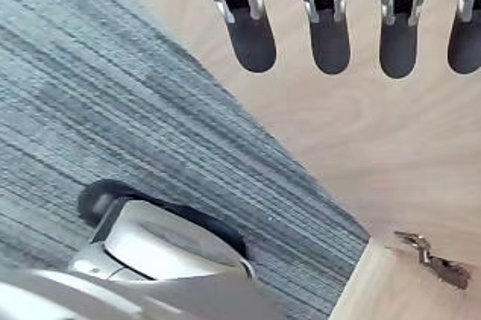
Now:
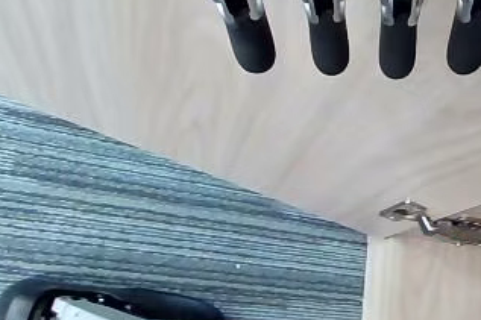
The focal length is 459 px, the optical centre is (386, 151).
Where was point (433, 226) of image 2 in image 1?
[428, 259]
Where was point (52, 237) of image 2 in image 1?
[152, 142]
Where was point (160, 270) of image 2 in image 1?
[215, 198]
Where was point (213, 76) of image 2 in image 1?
[341, 114]
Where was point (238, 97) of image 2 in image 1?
[349, 131]
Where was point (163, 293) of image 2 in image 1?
[209, 216]
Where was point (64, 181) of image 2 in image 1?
[176, 104]
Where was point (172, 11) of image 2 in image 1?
[345, 81]
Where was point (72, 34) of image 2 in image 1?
hidden
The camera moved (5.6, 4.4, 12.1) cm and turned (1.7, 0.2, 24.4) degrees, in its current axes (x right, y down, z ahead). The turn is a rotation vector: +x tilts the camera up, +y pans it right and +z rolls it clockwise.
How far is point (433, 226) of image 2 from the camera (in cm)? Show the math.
In image 1: (428, 259)
Lens distortion: small
With the camera's turn undone = (428, 259) rotated by (-1.7, -0.2, -24.4) degrees = (471, 246)
Shift in x = 471 − 433 = 38 px
Pixels from centre = 471 − 386 = 85 px
Depth = (focal length × move right − pixels from centre × move ahead) / shift = (459 × 5.6 − 85 × 12.1) / 38 = (2570.4 − 1028.5) / 38 = 1541.9 / 38 = 40.6 cm
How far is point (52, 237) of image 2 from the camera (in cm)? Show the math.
In image 1: (152, 142)
Lens distortion: small
With the camera's turn undone = (152, 142) rotated by (-1.7, -0.2, -24.4) degrees = (169, 253)
Shift in x = 169 − 52 = 117 px
Pixels from centre = 169 − 386 = -217 px
Depth = (focal length × move right − pixels from centre × move ahead) / shift = (459 × 5.6 − (-217) × 12.1) / 117 = (2570.4 − (-2625.7)) / 117 = 5196.1 / 117 = 44.4 cm
